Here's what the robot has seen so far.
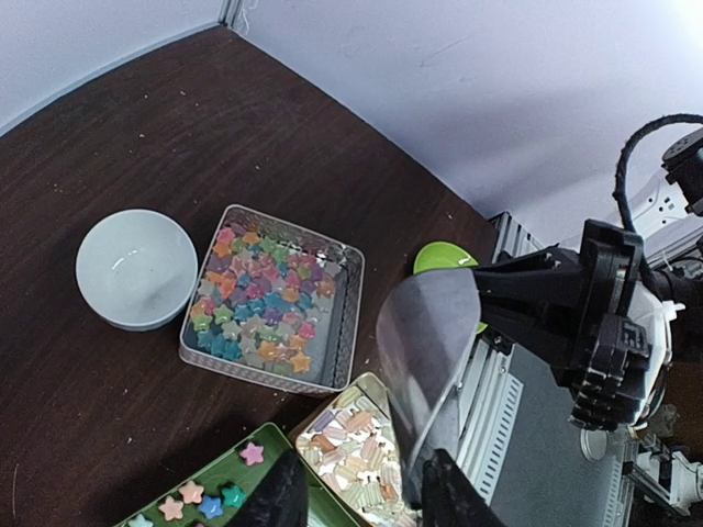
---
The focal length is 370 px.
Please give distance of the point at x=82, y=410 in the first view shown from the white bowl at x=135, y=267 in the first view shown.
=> About 0.155 m apart.
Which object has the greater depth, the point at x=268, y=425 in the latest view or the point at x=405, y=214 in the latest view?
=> The point at x=405, y=214 in the latest view, by depth.
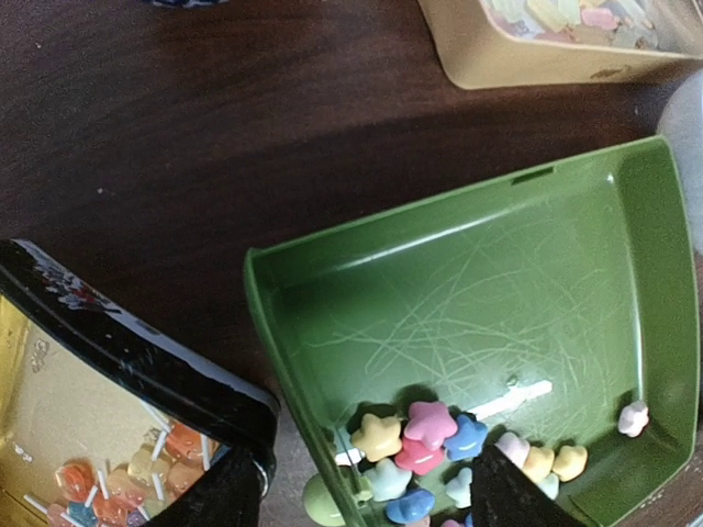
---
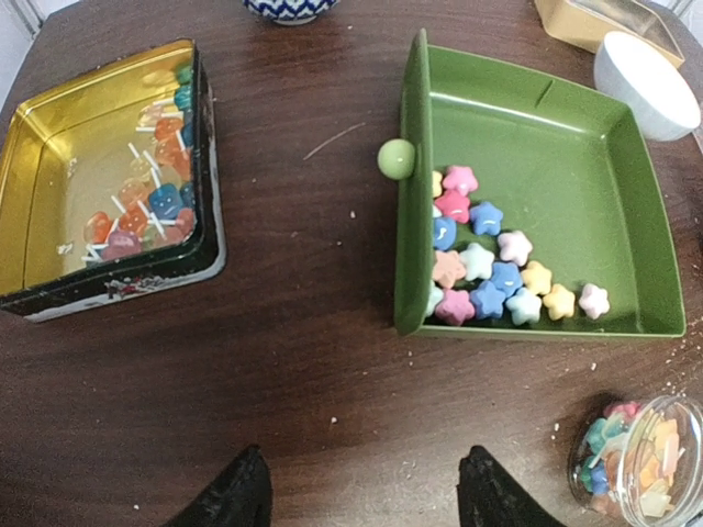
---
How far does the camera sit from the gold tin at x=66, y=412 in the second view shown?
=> Somewhere near 0.140 m.
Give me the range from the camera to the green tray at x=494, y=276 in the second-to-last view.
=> Roughly 0.165 m.
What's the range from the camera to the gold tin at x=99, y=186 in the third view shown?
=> It's roughly 0.225 m from the lens.
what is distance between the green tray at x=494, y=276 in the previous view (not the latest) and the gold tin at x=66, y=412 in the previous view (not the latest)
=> About 0.228 m.
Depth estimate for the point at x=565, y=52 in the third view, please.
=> It's roughly 0.314 m from the lens.
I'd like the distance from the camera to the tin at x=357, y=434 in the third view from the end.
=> The depth is 0.381 m.
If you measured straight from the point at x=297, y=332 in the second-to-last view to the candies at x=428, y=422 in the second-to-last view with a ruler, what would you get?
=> Roughly 0.069 m in a straight line.
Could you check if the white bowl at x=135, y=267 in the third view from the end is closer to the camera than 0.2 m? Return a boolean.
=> False
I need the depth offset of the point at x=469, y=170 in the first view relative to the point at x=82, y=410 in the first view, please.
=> The point at x=469, y=170 in the first view is farther by 0.429 m.
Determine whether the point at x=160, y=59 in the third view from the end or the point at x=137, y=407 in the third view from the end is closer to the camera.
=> The point at x=137, y=407 in the third view from the end, it seems.
